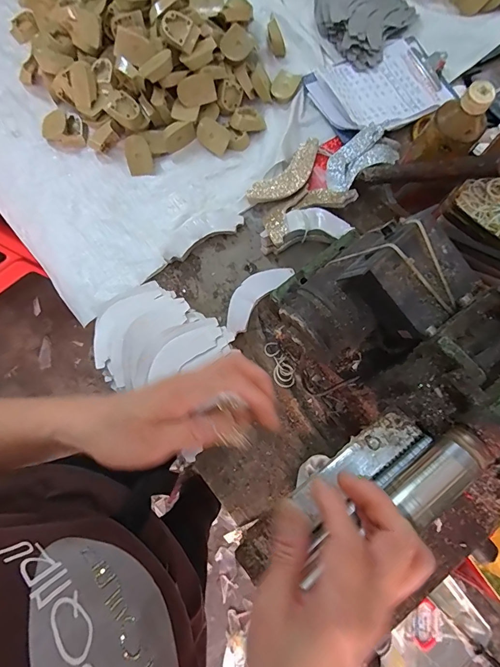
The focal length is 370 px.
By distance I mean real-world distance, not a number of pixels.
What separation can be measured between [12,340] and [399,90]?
130.5cm

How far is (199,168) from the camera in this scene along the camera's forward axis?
0.605 m

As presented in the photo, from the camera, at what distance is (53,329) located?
127.2cm

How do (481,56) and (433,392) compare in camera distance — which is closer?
(433,392)

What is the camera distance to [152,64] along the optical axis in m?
0.573

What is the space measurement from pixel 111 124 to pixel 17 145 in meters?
0.171

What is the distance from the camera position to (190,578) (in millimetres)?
402

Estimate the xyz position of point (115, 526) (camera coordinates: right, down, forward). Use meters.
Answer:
(-0.117, 0.167, 0.324)

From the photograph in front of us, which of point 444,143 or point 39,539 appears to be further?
point 444,143

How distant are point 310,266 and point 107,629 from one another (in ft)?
1.370

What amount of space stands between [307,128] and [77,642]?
67.9 centimetres

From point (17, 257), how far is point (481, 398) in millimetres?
1241

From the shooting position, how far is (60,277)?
57.1 cm

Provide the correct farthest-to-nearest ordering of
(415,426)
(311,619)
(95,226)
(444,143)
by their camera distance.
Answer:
(95,226)
(444,143)
(415,426)
(311,619)

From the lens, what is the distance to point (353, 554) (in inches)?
7.40

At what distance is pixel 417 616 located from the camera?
78.6cm

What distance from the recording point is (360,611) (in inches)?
7.14

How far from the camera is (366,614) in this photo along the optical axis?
183mm

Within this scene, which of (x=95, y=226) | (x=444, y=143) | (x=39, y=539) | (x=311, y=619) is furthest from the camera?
(x=95, y=226)

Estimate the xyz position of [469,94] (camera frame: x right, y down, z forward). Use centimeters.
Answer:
(24.7, -27.0, 42.1)

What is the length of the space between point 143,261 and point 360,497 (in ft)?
1.537

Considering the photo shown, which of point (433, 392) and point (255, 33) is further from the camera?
point (255, 33)

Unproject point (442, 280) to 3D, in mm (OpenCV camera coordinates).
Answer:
(179, -49, 347)
